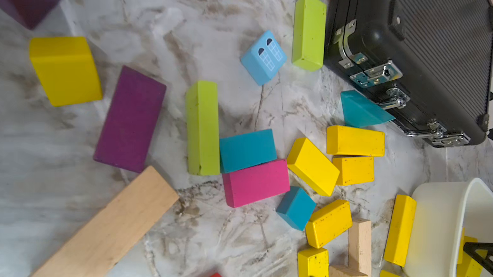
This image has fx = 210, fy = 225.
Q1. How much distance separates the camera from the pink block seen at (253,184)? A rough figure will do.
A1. 18cm

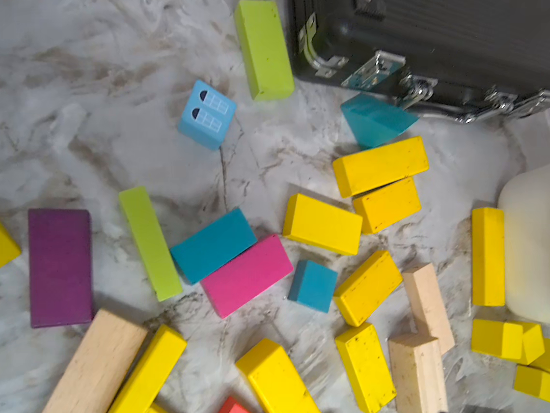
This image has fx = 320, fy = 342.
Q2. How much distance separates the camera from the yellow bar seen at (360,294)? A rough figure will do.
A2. 25cm

